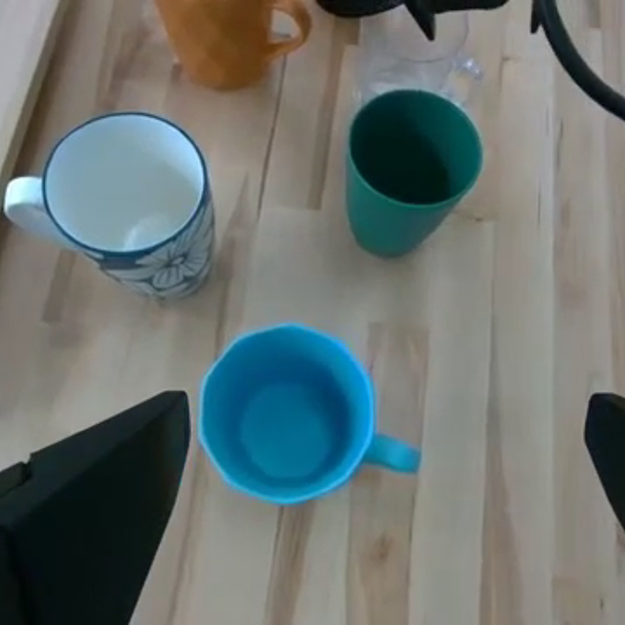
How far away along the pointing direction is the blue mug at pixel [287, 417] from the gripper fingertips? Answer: 22.5 centimeters
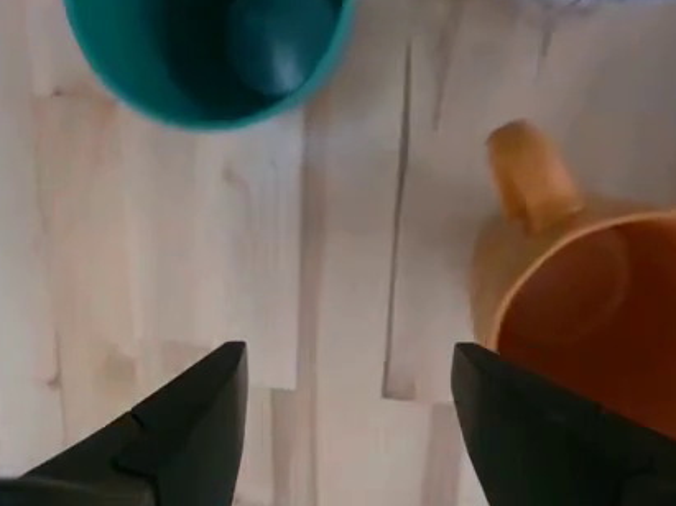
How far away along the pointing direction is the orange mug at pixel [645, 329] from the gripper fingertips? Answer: 9.5 centimeters
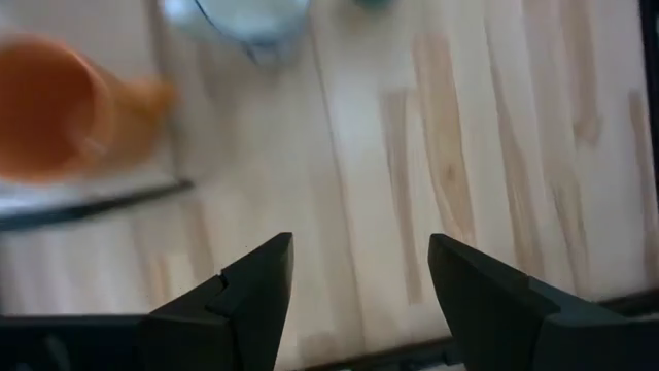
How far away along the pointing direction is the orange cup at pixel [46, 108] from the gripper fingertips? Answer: 15.1 centimeters
